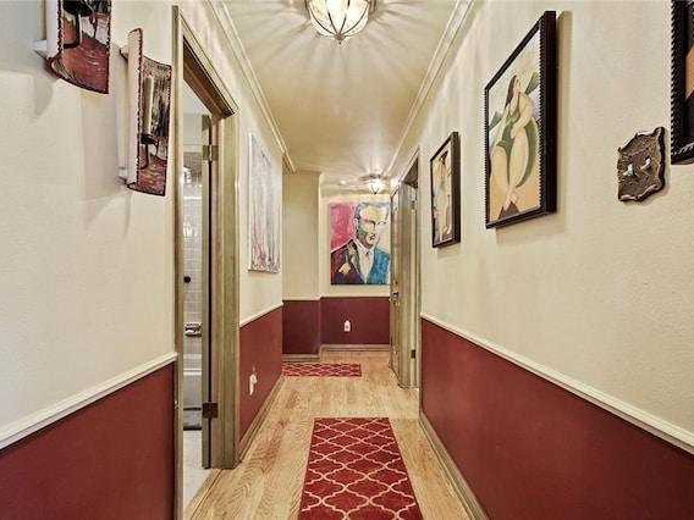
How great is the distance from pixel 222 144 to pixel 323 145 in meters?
2.07

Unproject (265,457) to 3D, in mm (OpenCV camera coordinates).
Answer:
(-516, 1256, 2775)

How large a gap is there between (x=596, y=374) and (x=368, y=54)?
2.23 m

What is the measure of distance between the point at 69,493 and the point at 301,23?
7.36 ft

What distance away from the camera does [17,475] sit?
869mm

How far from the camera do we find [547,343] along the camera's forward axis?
1.34m

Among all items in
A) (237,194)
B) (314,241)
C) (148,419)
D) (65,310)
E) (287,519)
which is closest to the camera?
(65,310)

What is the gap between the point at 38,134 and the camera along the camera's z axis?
918 mm

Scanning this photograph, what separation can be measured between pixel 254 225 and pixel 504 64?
78.6 inches

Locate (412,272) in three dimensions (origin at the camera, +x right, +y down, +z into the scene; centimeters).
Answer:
(65, 13, 434)

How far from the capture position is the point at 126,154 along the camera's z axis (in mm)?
1231

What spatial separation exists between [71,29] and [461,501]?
242 cm

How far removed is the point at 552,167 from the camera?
4.28 feet

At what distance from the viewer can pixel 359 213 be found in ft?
21.7

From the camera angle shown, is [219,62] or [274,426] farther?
[274,426]

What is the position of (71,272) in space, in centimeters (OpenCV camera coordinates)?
(-65, 3, 104)

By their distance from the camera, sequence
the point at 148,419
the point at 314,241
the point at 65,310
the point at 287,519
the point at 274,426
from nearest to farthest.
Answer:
the point at 65,310 < the point at 148,419 < the point at 287,519 < the point at 274,426 < the point at 314,241

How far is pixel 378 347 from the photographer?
6.51m

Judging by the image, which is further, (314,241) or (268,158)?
(314,241)

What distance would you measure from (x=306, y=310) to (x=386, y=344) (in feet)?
4.87

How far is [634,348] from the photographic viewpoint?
941mm

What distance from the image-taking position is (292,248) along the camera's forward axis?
226 inches

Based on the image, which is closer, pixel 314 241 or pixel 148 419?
pixel 148 419
